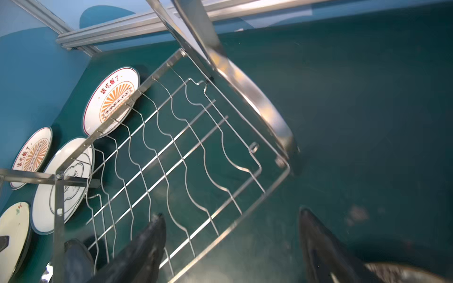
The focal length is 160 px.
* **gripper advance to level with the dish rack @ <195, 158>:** 16.1 cm
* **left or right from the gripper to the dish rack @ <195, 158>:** Left
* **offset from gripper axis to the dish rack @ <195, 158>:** 5.5 cm left, 7.0 cm down
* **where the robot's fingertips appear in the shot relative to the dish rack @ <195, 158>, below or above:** Below
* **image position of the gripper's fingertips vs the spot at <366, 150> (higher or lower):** Lower
